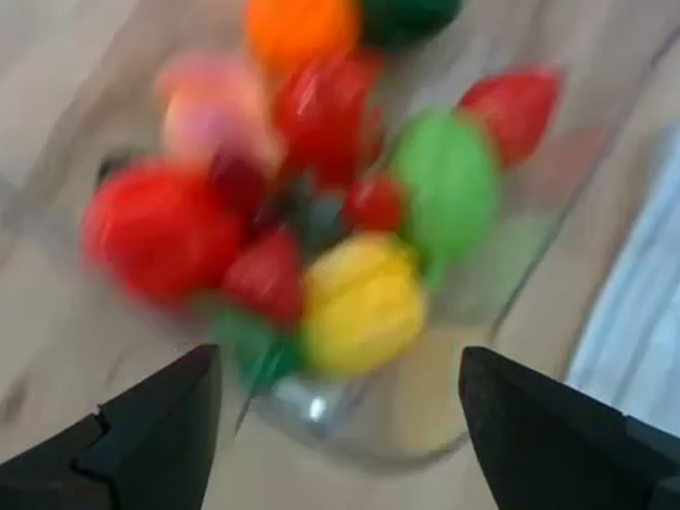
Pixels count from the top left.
the spot at <24, 99> depth from viewpoint = 24 cm
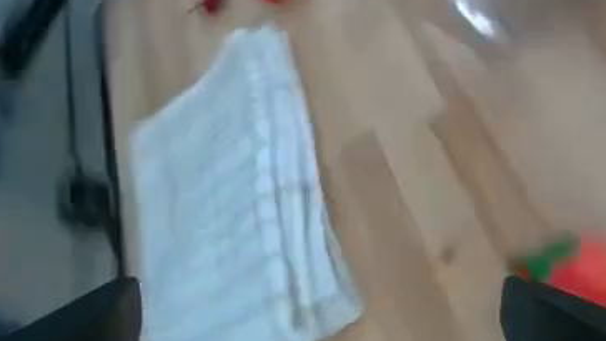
the spot at <242, 285> depth from viewpoint = 31 cm
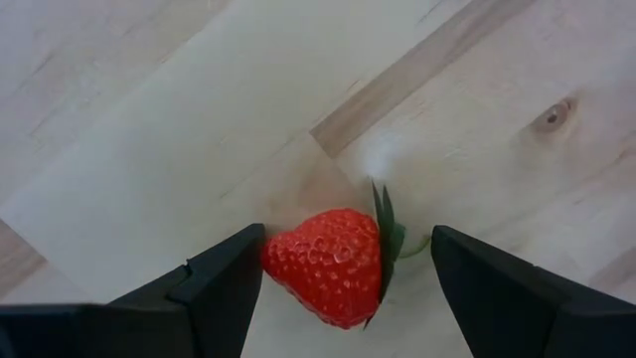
the spot at <572, 179> depth from viewpoint = 11 cm
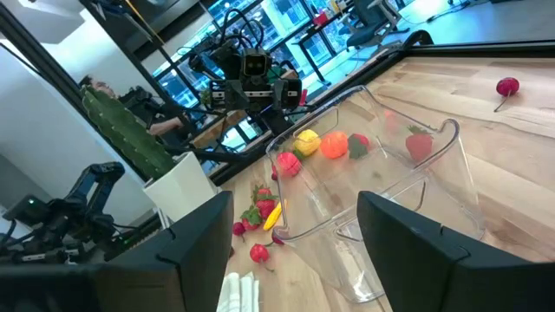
the spot at <306, 40> depth from viewpoint = 321 cm
